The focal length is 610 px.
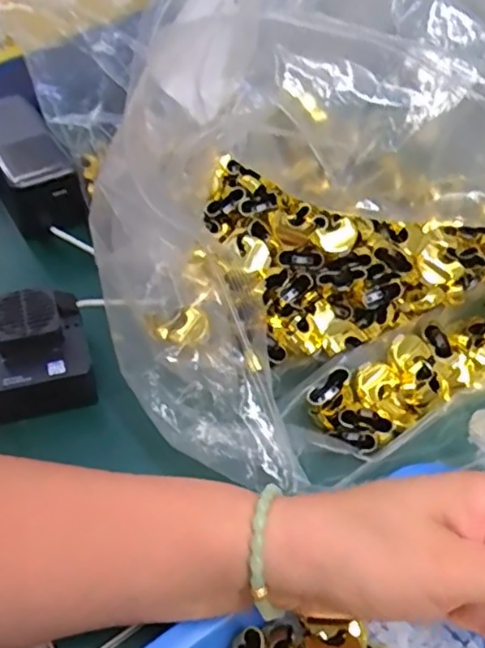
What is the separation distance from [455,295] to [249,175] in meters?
0.162

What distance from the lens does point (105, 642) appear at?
0.285 m

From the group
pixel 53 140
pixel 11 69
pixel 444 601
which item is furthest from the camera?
pixel 11 69

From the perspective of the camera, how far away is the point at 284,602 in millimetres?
249

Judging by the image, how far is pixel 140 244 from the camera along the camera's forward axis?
0.382m

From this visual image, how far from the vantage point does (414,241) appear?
0.439 m

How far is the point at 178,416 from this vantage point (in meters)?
0.338

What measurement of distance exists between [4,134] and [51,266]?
0.371 feet

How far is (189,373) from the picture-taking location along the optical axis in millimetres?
343

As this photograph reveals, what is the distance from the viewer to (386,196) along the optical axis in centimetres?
48.6

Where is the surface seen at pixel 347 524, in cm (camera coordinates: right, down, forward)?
(4.0, 7.8, 23.4)

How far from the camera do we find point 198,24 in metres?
0.375

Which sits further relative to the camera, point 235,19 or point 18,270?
point 18,270

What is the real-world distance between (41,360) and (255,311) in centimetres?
13.6

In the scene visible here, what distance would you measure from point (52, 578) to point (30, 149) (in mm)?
354

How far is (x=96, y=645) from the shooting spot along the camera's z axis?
284 mm

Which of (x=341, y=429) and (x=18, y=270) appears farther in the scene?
(x=18, y=270)

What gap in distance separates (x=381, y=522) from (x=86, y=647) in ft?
0.527

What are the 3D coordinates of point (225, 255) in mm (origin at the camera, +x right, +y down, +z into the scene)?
(-12, -44, 415)

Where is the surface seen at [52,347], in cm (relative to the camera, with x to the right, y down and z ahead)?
(-11.5, 1.4, 36.4)

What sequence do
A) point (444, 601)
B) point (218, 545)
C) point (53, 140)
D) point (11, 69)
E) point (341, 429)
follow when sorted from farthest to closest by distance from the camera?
point (11, 69)
point (53, 140)
point (341, 429)
point (218, 545)
point (444, 601)

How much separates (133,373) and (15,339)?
0.079m

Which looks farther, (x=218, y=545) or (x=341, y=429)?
(x=341, y=429)
